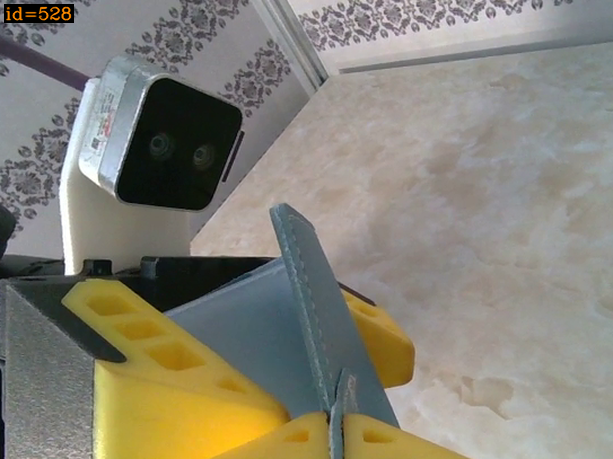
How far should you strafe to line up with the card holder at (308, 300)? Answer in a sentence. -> To line the gripper up with the card holder at (308, 300), it needs to move 0.6 cm left.
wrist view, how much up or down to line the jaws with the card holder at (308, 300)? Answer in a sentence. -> In the tool frame, the up-or-down offset from the tool line to the card holder at (308, 300) is 2.0 cm up.
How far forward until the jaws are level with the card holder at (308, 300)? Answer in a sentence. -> The remaining forward travel before the fingers are even with the card holder at (308, 300) is 2.3 cm.
